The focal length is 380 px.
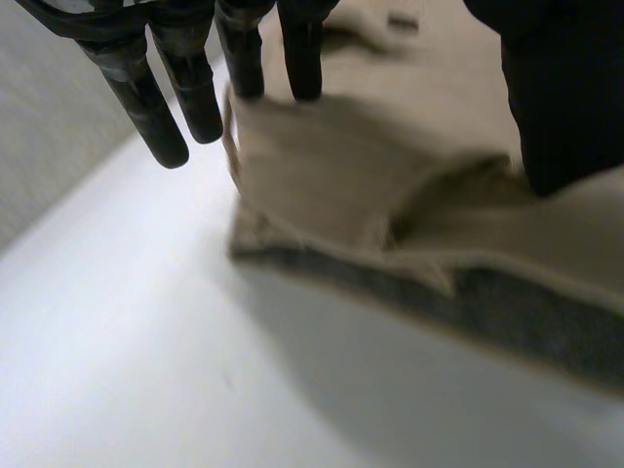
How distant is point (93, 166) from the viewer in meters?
0.563

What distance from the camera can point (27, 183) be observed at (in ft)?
1.715

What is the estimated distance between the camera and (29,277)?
0.379 meters

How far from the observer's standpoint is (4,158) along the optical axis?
500 mm

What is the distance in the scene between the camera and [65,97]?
52.2cm

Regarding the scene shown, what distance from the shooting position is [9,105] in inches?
19.28

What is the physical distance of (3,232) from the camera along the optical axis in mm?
522

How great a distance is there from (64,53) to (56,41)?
0.015m

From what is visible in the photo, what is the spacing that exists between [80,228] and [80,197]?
11.9cm

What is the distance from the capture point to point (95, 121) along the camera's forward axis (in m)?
0.549

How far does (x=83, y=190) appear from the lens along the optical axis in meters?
0.518

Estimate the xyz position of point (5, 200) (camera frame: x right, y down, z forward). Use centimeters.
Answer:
(-41.6, -5.0, 51.3)

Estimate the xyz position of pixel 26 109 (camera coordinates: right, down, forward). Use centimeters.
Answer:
(-37.8, -16.9, 50.1)

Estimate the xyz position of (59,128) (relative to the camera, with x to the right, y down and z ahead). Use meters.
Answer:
(-0.352, -0.152, 0.527)

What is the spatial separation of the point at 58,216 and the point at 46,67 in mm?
199
